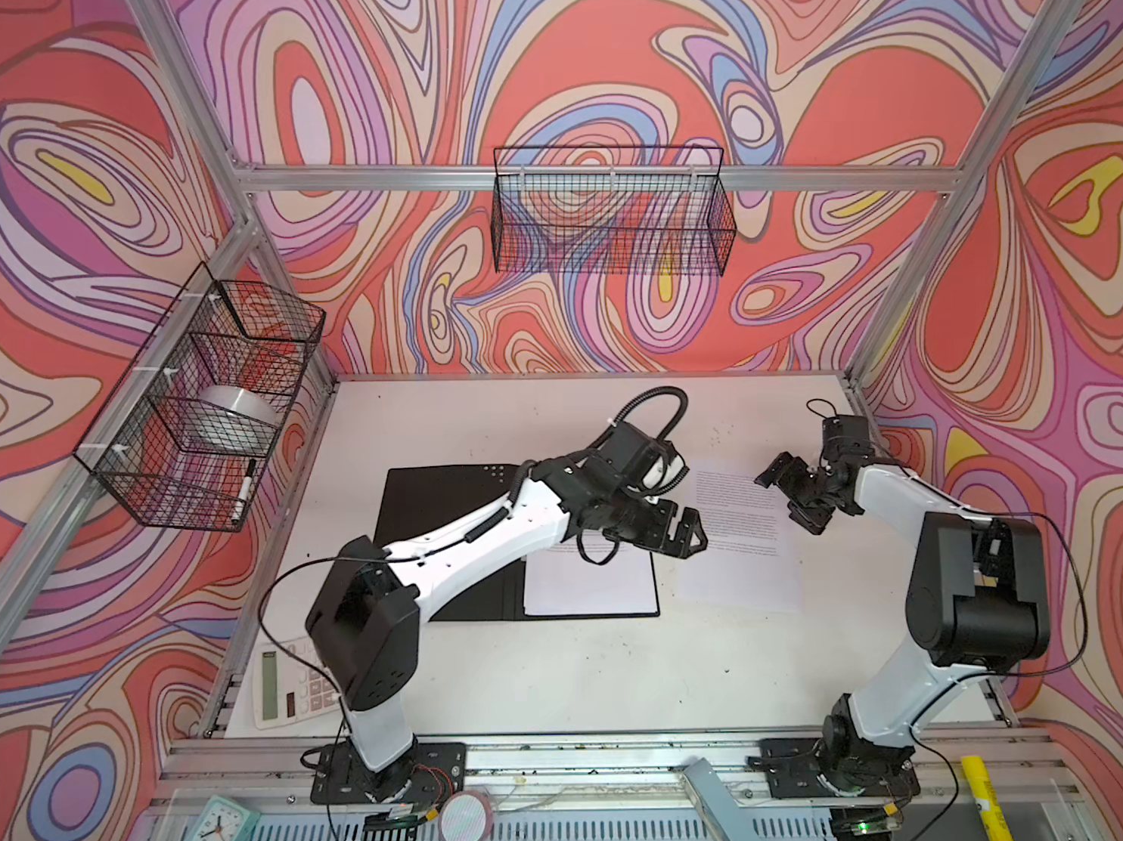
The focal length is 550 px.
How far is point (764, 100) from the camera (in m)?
0.86
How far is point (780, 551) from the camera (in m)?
0.97
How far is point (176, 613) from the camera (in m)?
0.79
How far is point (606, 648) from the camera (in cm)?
86.0
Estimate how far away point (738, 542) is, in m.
0.99
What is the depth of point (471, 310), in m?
1.15
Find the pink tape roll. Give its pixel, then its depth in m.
(460, 811), 0.674 m
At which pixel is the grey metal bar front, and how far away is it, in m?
(705, 781), 0.712 m
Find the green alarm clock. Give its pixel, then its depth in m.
(230, 824), 0.690 m
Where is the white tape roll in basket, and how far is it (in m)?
(242, 401), 0.739 m
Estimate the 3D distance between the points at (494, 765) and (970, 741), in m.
0.68
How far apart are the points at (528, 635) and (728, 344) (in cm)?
75.1
